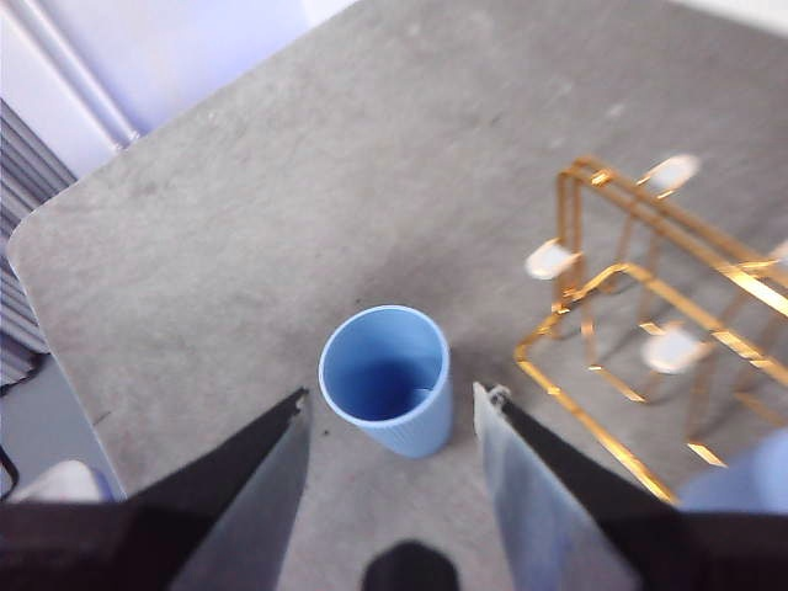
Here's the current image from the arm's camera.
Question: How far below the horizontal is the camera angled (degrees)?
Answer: 55°

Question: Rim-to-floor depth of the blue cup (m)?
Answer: 0.102 m

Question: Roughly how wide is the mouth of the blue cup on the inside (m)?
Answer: 0.078 m

